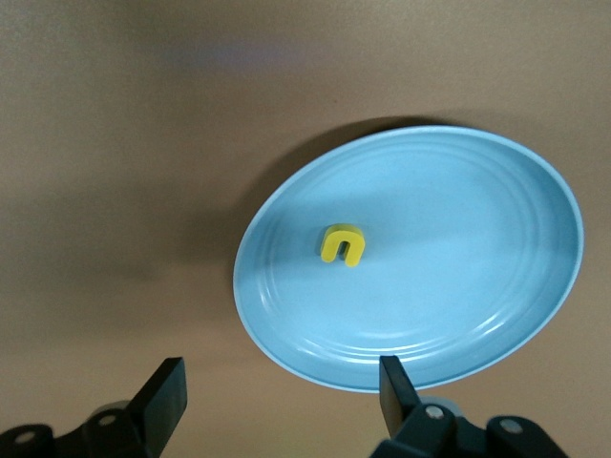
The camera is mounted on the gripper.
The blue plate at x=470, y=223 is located 13cm from the end effector's fingertips.
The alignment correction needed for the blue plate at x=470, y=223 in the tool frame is 11cm right and 6cm up.
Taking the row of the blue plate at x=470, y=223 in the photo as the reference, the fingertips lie below it.
